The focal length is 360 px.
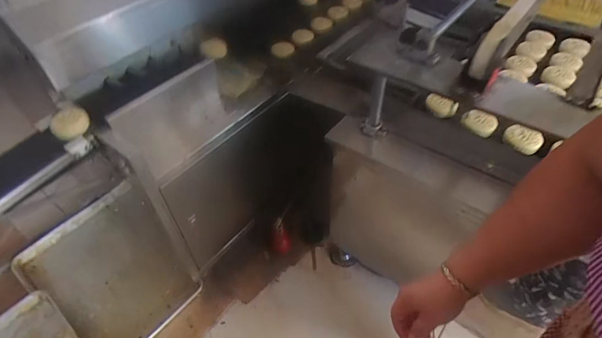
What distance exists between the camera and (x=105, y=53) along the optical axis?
1378 millimetres

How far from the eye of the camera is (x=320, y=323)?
1.233 metres

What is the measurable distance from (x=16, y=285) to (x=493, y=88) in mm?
1665

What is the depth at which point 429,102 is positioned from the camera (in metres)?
0.857

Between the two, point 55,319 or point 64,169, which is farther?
point 55,319

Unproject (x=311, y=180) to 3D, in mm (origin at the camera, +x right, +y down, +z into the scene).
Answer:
(48, 51, 1608)

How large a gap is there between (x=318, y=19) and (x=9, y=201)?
3.165 feet

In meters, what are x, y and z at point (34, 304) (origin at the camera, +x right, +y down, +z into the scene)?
(-0.872, 0.442, 1.187)

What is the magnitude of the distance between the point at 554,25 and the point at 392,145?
70.2 centimetres

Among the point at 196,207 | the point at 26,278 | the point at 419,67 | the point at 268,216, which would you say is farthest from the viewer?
the point at 268,216

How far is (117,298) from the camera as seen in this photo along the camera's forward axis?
130.7cm

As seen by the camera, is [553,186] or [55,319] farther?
[55,319]

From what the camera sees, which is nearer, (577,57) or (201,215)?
(577,57)

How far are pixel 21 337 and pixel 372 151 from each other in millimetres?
1227

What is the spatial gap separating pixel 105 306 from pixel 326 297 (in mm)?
771

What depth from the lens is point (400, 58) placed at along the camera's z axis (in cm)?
69.1

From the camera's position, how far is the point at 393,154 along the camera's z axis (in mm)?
882

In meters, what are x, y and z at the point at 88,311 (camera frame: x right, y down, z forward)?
(-0.712, 0.479, 1.220)

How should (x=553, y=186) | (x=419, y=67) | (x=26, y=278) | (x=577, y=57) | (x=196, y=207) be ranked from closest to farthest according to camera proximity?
1. (x=553, y=186)
2. (x=419, y=67)
3. (x=577, y=57)
4. (x=26, y=278)
5. (x=196, y=207)

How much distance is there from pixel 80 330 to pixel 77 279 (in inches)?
7.58

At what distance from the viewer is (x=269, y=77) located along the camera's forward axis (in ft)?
3.553

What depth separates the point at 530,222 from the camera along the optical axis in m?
0.411

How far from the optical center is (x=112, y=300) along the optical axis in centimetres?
129.3
